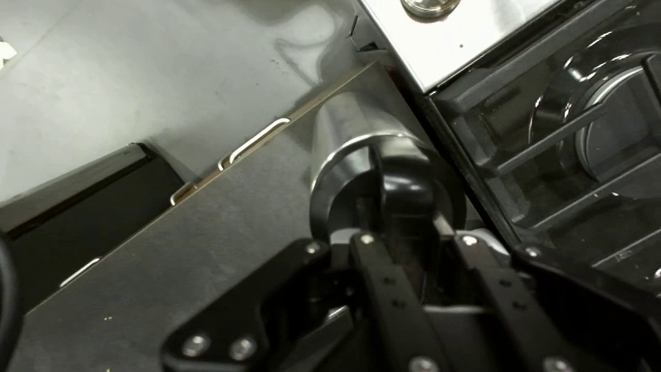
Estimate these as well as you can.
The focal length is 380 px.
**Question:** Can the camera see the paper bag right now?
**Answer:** Nope

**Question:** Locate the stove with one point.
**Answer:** (568, 154)

